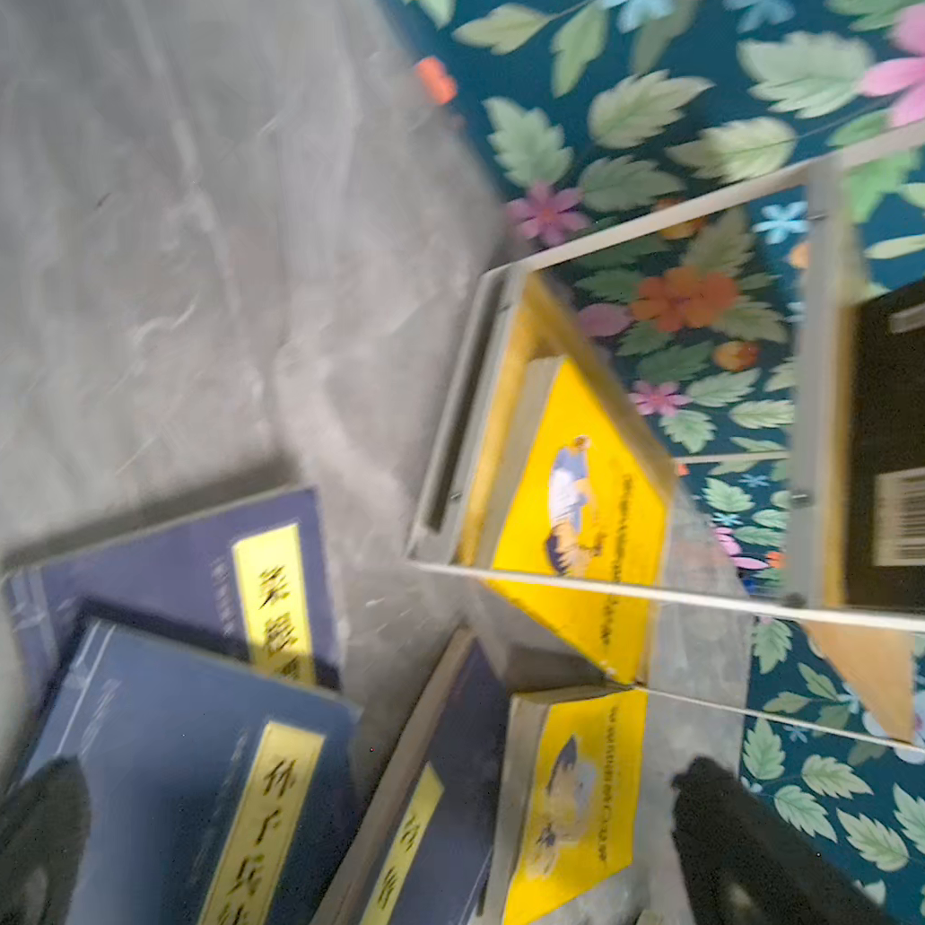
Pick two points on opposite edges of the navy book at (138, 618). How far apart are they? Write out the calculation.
Physical span ≈ 13.0 cm
Edge pixels: (15, 639), (328, 586)
Span in pixels = √((328 - 15)² + (639 - 586)²) = 317 px
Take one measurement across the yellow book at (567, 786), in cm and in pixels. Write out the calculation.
Physical span ≈ 15.4 cm
Edge pixels: (556, 908), (577, 688)
Span in pixels = √((577 - 556)² + (908 - 688)²) = 221 px
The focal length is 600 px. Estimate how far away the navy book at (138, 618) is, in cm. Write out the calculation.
Depth = focal length · physical span / span in pixels = 600 · 13.0 / 317 = 24.6 cm
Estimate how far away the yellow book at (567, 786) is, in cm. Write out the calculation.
Depth = focal length · physical span / span in pixels = 600 · 15.4 / 221 = 41.8 cm
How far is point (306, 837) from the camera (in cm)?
27.1
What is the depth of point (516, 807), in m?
0.40
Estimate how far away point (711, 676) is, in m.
0.73
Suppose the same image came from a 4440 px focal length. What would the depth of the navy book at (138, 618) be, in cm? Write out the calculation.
Depth = focal length · physical span / span in pixels = 4440 · 13.0 / 317 = 182.1 cm
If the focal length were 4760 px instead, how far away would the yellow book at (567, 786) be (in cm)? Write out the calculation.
Depth = focal length · physical span / span in pixels = 4760 · 15.4 / 221 = 331.7 cm
